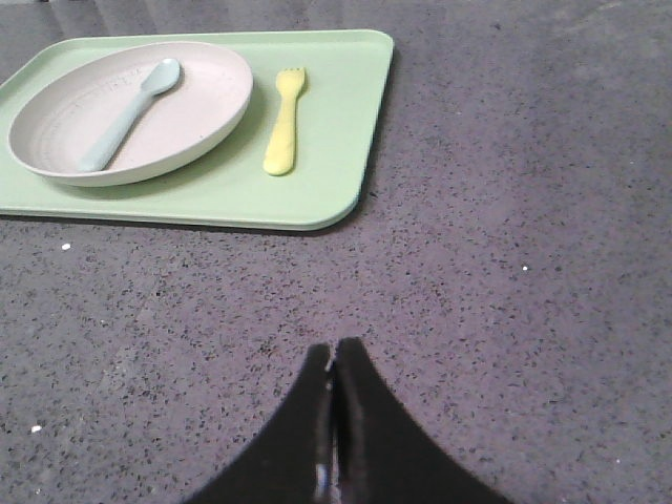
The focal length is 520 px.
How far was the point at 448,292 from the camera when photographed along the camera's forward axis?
29.0 cm

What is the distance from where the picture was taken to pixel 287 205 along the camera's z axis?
352 mm

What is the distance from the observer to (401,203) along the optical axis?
344 millimetres

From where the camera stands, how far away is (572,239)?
30.5cm

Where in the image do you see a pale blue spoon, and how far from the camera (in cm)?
(119, 127), 42.4 cm

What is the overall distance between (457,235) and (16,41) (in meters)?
0.575

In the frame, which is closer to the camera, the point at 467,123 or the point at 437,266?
the point at 437,266

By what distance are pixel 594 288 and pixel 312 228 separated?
0.164 m

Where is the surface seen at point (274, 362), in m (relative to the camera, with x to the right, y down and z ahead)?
(-0.031, 0.065, 0.272)

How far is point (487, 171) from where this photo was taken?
35.6 cm

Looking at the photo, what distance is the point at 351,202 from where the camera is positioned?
329mm

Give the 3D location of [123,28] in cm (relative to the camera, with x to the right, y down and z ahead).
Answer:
(-23.9, -24.1, 59.6)

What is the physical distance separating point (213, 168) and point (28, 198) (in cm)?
13.8

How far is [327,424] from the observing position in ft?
0.265

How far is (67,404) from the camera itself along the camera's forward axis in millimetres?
269

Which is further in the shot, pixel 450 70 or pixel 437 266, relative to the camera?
pixel 450 70

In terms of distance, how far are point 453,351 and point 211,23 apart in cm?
47.8

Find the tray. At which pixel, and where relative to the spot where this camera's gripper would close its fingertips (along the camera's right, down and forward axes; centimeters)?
(327, 138), offset (-0.7, -11.1, 28.5)

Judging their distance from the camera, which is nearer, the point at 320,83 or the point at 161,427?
the point at 161,427
